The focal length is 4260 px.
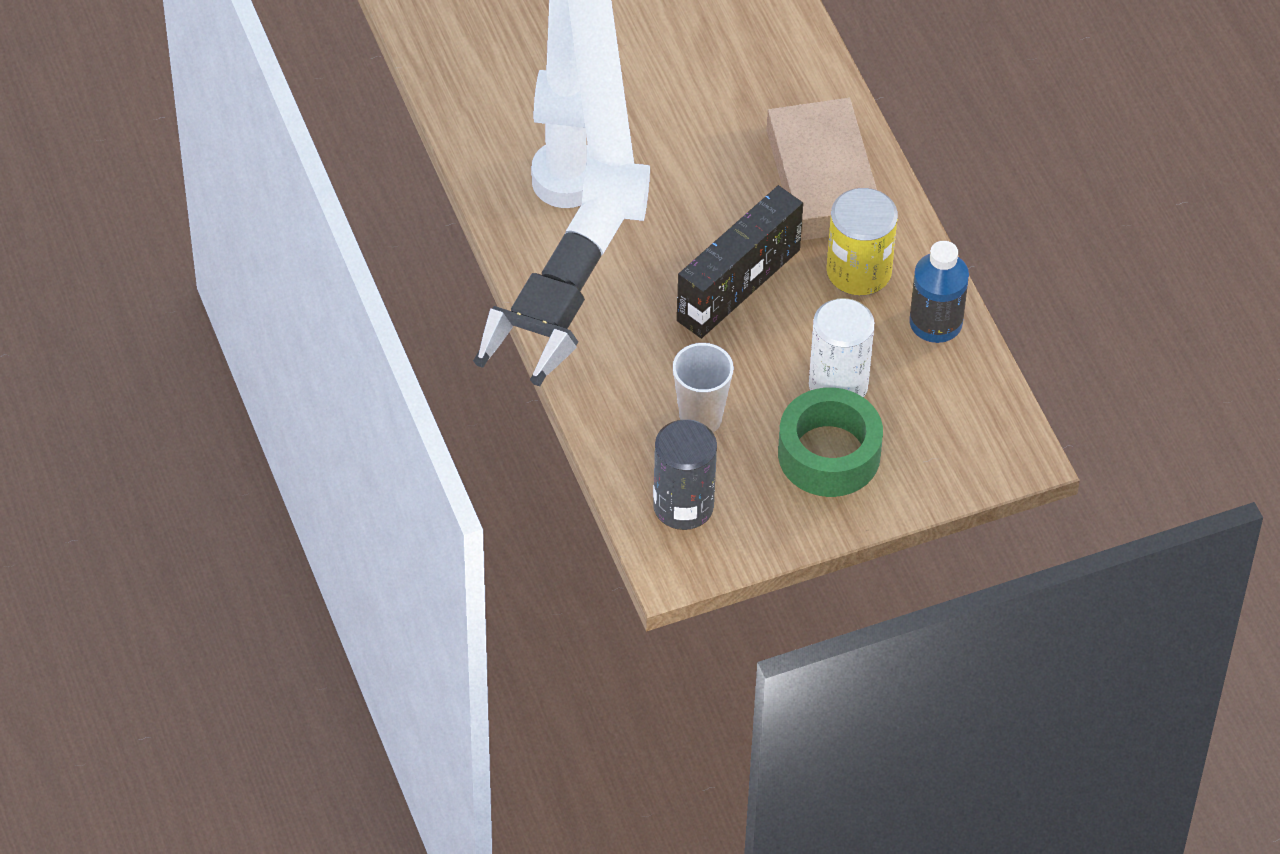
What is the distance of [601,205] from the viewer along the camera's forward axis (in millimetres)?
4476

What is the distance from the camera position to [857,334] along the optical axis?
462.0 cm

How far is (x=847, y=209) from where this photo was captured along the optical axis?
473.5cm

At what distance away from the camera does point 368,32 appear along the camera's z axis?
589.6 centimetres

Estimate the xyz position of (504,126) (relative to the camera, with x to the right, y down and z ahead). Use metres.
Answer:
(-0.157, -0.348, 4.938)

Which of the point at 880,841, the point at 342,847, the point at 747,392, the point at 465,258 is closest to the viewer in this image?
the point at 880,841

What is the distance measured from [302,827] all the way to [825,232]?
3.260 ft

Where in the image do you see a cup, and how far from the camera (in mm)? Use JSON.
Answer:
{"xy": [702, 383], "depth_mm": 4688}

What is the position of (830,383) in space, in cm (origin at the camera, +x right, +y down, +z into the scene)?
(20.9, -4.8, 467.4)

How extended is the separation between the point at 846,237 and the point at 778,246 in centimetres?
9.7

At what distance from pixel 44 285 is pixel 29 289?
0.020m

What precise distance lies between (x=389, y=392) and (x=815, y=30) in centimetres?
86.4

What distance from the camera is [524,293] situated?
4461 mm

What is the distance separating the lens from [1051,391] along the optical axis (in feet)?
18.237

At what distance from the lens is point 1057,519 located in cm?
544.3

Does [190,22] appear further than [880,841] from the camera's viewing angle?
Yes

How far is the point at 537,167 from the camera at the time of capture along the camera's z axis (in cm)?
485.9

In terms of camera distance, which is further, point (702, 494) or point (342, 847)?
point (342, 847)
